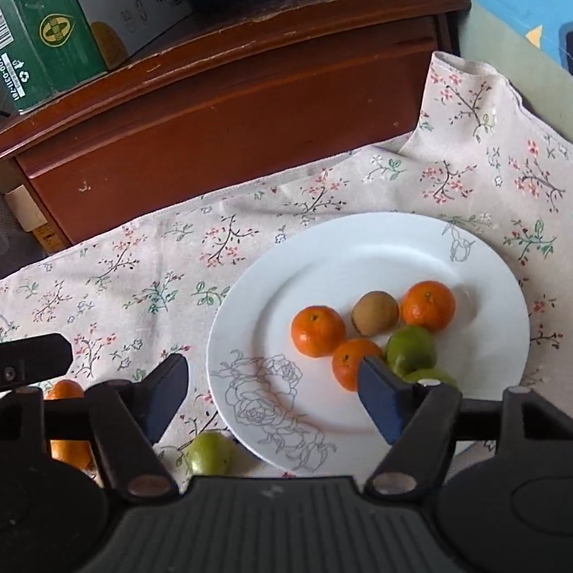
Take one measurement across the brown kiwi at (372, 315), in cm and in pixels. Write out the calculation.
True span ≈ 3.0 cm
Opposite edges: (355, 327), (395, 300)
Span in pixels = √((395 − 355)² + (327 − 300)²) = 48 px
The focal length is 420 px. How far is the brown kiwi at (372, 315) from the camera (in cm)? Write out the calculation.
Distance = focal length × true span ÷ span in pixels = 420 × 3.0 ÷ 48 = 26.2 cm
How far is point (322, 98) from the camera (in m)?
0.36
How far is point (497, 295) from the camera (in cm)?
23.6
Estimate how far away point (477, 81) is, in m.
0.28
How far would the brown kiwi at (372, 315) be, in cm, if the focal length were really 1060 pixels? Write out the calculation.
Distance = focal length × true span ÷ span in pixels = 1060 × 3.0 ÷ 48 = 66.2 cm
